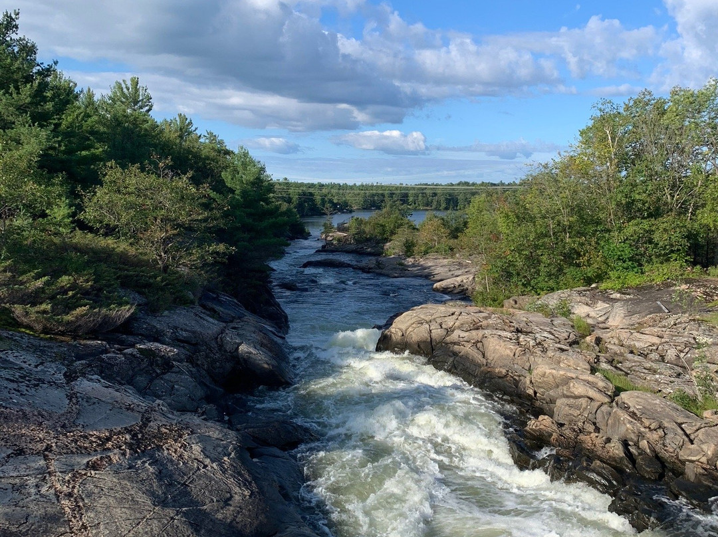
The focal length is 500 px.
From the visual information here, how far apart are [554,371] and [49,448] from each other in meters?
13.8

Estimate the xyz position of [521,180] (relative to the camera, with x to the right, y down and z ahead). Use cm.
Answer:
(1099, -596, 3369)

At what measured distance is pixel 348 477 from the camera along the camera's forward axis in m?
12.1

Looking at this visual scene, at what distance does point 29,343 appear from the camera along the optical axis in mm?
12383

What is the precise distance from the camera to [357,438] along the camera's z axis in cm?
1412

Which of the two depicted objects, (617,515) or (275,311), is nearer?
(617,515)

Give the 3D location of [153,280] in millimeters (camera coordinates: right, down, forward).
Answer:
(-7480, 447, 18109)

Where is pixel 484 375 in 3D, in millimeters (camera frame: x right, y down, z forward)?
(4555, 3879, 18109)

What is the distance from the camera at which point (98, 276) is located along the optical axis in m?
16.3

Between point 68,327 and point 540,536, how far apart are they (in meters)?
12.8

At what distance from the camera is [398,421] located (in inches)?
588

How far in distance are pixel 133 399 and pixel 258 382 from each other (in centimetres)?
671

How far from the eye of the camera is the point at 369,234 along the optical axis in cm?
6906

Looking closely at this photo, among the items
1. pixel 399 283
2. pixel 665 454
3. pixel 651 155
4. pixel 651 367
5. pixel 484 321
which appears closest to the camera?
pixel 665 454

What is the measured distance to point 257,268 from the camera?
29531 millimetres

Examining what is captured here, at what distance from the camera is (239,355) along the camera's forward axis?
17.7 metres

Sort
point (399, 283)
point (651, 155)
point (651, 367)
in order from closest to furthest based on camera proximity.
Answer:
point (651, 367) < point (651, 155) < point (399, 283)

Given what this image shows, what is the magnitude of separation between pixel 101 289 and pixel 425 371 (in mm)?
11694

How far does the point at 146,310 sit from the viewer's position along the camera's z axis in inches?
672

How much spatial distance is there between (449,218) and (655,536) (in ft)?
185

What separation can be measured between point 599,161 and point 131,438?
26.0 m

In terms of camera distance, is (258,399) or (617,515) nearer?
(617,515)

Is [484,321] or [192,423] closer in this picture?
[192,423]
